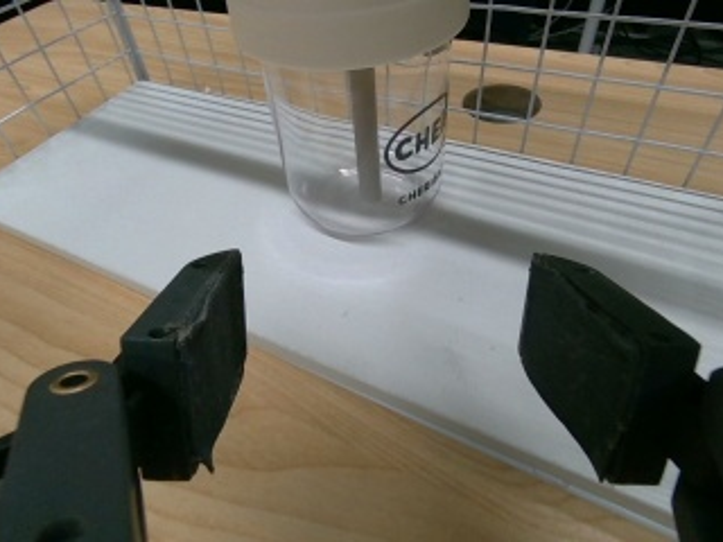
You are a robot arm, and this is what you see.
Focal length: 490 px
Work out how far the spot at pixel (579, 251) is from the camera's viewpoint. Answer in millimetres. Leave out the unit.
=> 208
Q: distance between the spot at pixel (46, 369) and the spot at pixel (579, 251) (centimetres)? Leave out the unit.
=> 23
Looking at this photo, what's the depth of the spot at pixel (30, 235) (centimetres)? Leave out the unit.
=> 25
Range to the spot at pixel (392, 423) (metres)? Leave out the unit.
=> 0.18
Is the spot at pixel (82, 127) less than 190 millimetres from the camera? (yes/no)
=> No
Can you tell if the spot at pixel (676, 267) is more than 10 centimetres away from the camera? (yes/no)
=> Yes
